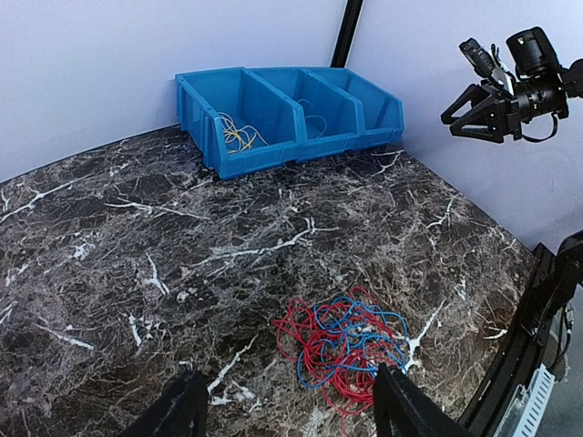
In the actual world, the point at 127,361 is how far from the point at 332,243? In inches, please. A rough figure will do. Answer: 12 inches
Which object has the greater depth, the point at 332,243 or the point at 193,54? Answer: the point at 193,54
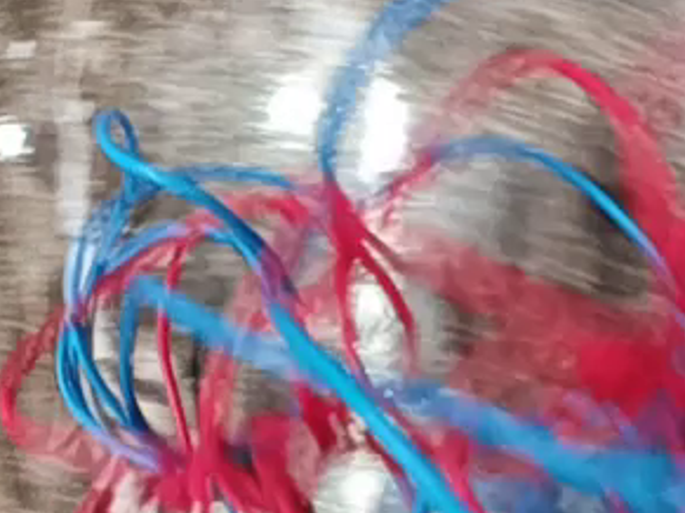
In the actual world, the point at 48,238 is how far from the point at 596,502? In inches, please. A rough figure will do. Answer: 5 inches
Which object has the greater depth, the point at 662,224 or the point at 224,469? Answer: the point at 224,469
